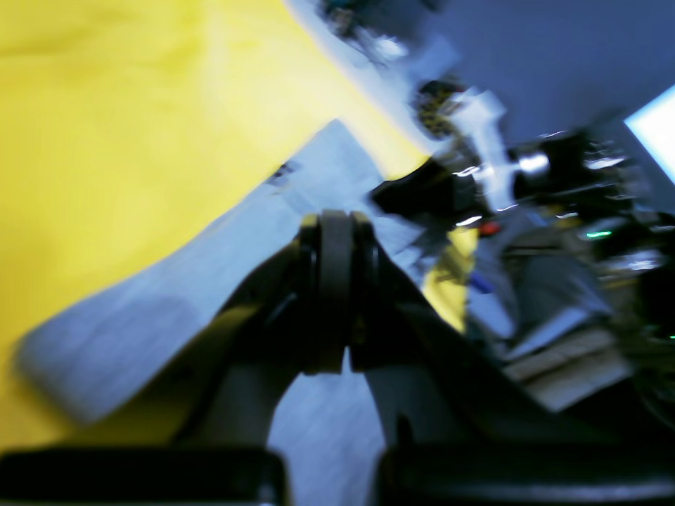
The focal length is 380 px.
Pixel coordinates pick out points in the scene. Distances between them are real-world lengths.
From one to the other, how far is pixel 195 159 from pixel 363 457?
0.23 m

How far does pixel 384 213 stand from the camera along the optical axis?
0.41 metres

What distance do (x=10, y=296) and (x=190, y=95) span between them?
203mm

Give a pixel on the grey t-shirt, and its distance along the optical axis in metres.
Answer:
(166, 315), 0.194 metres

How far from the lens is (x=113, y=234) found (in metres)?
0.20

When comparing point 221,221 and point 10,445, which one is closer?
point 10,445

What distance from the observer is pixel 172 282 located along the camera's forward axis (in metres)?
0.21

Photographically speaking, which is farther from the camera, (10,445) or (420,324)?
(10,445)

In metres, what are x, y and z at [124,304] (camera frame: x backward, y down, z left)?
(-0.184, 0.025, 0.105)

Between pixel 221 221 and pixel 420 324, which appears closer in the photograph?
pixel 420 324

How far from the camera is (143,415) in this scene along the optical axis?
53mm

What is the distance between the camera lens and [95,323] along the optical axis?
0.565 feet

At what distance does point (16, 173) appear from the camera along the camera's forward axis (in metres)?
0.18

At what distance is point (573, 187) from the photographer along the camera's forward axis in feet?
1.24

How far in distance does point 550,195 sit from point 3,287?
16.95 inches

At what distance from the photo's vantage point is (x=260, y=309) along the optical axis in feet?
0.26

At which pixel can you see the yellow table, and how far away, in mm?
(11, 176), 182 mm

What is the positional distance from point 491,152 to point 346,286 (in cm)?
32.9

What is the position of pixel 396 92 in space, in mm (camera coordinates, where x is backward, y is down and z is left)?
(-841, -351, -129)
